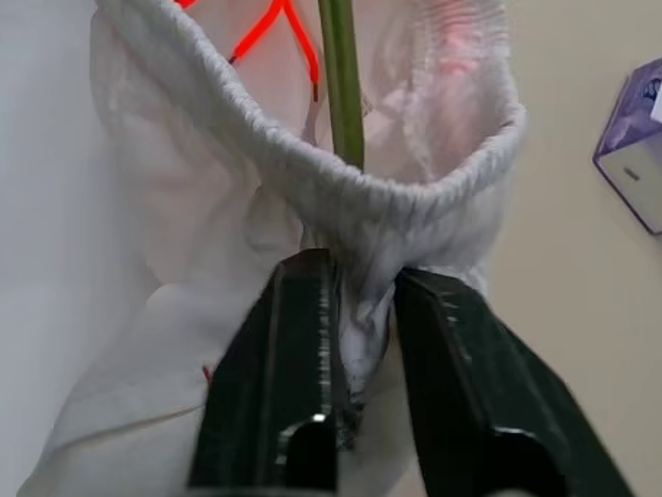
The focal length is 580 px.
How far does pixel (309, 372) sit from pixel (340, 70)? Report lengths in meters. 0.074 meters
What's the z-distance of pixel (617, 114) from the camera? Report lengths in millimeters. 448 millimeters
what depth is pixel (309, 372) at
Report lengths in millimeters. 65 millimeters
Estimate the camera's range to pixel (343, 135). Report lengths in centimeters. 11.6 centimeters
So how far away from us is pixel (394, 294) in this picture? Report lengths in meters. 0.090 meters
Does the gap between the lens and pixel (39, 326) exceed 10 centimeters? yes
